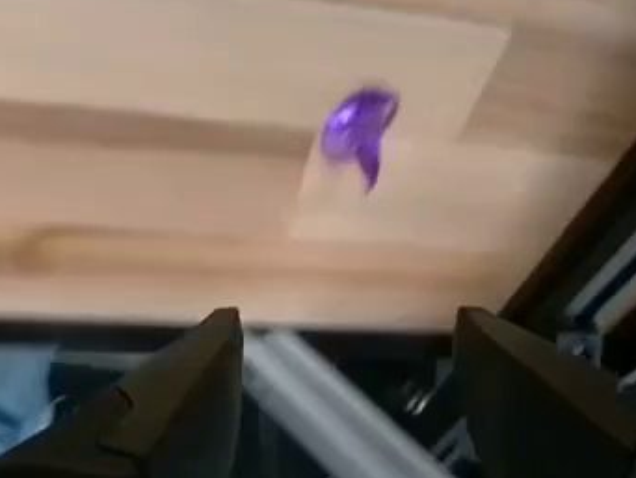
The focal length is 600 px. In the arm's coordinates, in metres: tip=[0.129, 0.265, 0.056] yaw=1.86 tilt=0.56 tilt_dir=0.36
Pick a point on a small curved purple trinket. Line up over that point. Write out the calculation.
Small curved purple trinket: at (359, 118)
Going straight down, the gripper lands at: (334, 112)
Gap right in the image ≈ 0.006 m
Gap up in the image ≈ -0.001 m
Image right, in the arm's axes = (cos(yaw), sin(yaw)) = (cos(1.86), sin(1.86)) = (-0.285, 0.958)
Image up, in the arm's axes = (-sin(yaw), cos(yaw)) = (-0.958, -0.285)
Move = gap right · image right + gap up · image up = 0.006 · (-0.285, 0.958) + (-0.001) · (-0.958, -0.285) = (-0.001, 0.006) m
Target = tip + move = (0.129, 0.265) + (-0.001, 0.006) = (0.128, 0.271) m
Length of the move = √((-0.001)² + 0.006²) = 0.006 m
Lined up before the move (within 0.02 m)? 0.006 < 0.02, so yes
